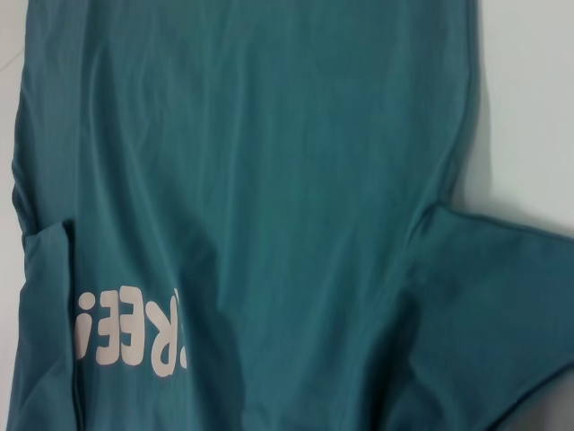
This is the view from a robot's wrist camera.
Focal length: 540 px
**Question:** Would you say point (317, 57) or point (436, 390) is farther from the camera?
**Answer:** point (317, 57)

**Question:** If I drew a straight line from point (419, 344) to point (436, 390), how long would it be? (in cm) A rough figure will do. Digits only.
**Answer:** 2

**Question:** What's the depth to point (371, 329)? (in cm) A rough figure will do. Digits only.
**Answer:** 23

**Question:** Tell me how far it is between point (56, 403) and point (317, 57). (in cm) A rough figure will do. Digits only.
**Answer:** 34

**Question:** Along the viewing direction, how far away is point (40, 211)? (in cm) A rough figure will do. Digits only.
**Answer:** 52

